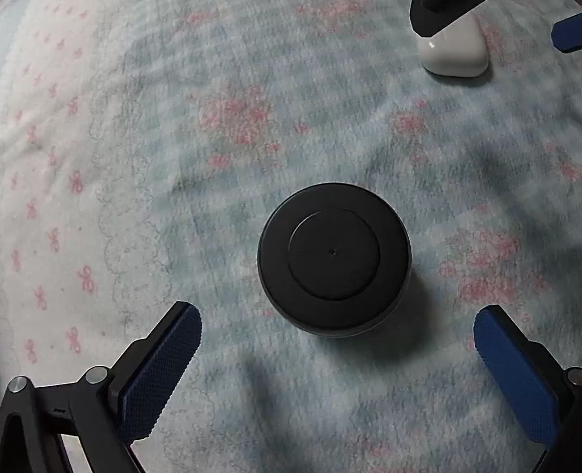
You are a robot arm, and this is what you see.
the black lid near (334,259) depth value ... 104 millimetres
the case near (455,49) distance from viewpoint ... 146 millimetres
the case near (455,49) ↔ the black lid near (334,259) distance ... 142 millimetres
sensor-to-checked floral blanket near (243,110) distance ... 167 millimetres
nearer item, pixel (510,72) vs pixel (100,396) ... pixel (100,396)
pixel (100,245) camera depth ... 160 millimetres
